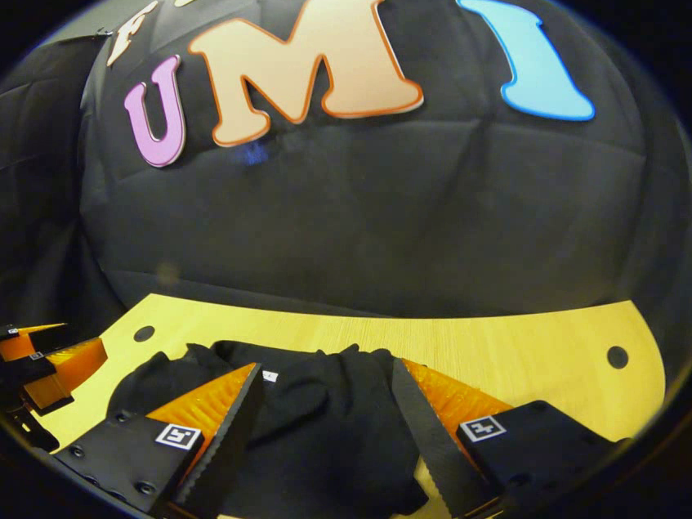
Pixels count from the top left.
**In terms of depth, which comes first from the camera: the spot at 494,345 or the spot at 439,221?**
The spot at 494,345.

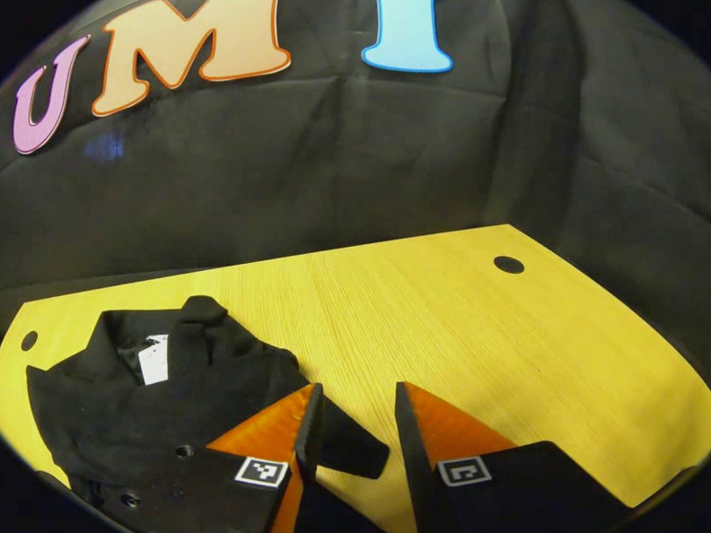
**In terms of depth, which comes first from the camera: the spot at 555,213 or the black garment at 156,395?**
The black garment at 156,395.

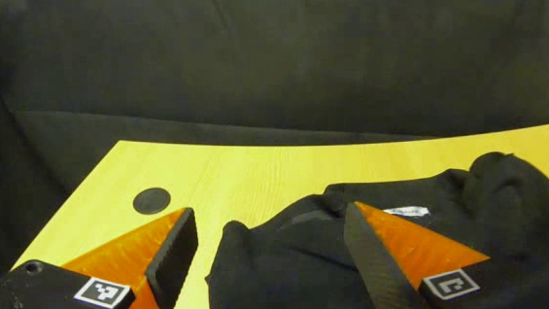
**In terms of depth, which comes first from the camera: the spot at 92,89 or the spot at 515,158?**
The spot at 515,158.

